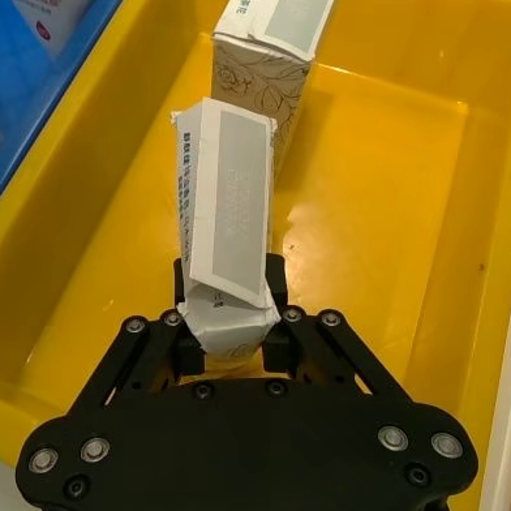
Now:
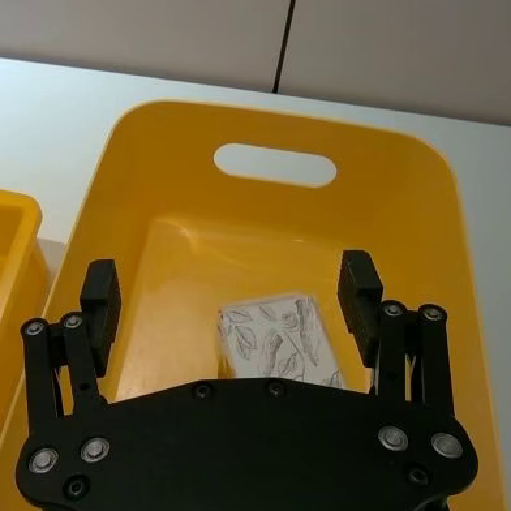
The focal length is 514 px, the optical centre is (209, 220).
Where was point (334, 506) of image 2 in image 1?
on the gripper
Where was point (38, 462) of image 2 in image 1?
on the gripper
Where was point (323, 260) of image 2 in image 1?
out of view
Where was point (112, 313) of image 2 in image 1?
on the gripper
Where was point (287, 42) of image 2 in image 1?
out of view
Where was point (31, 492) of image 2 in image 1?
on the gripper
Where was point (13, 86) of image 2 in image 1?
out of view
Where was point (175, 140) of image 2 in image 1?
out of view
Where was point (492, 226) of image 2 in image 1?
out of view
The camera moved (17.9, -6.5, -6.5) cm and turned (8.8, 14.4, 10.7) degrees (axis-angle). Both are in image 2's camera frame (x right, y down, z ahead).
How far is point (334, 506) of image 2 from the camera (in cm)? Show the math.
In image 1: it moves with the camera, so can't triangulate
Depth by eye ≈ 9.4 cm
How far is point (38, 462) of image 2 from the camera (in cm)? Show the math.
In image 1: it moves with the camera, so can't triangulate
Depth by eye ≈ 10.6 cm
